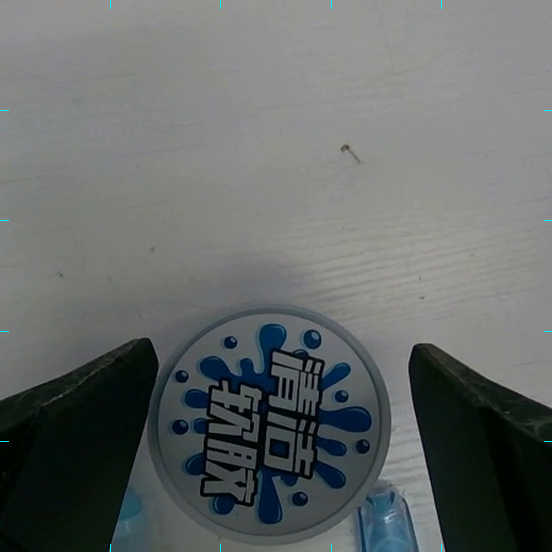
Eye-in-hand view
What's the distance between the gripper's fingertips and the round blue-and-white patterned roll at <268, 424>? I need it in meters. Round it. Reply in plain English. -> approx 0.03 m
